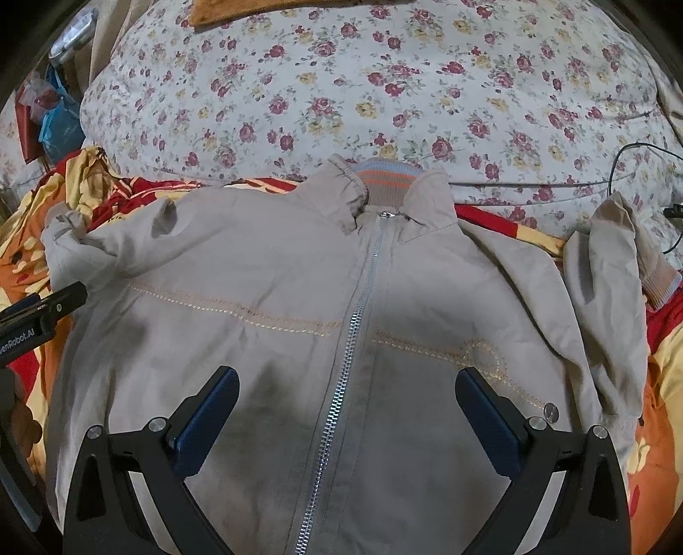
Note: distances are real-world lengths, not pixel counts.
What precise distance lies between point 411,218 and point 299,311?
0.457 feet

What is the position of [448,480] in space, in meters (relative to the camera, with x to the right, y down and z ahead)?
(0.052, 0.096, 0.101)

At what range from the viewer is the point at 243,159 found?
0.317 metres

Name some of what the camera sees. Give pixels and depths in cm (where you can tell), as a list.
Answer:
- beige zip-up jacket (273, 273): 19.4 cm
- floral quilt (384, 94): 25.5 cm
- black cable (639, 144)

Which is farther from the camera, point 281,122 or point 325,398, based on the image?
point 281,122

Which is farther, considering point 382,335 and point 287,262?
point 287,262

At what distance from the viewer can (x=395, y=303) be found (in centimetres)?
17.8

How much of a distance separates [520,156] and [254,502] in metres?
0.406

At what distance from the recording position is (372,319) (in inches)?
6.60

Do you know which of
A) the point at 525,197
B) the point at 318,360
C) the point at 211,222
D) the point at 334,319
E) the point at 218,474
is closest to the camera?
the point at 218,474

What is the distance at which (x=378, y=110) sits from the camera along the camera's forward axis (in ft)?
0.860

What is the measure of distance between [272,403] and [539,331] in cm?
19.4

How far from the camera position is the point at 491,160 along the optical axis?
25.4cm

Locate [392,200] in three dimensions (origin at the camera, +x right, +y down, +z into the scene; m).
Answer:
(0.050, -0.099, 0.272)

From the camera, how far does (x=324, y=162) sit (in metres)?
0.302

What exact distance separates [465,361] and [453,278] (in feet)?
0.242

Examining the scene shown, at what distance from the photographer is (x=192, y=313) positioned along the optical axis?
162mm

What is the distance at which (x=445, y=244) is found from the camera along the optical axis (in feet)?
0.696
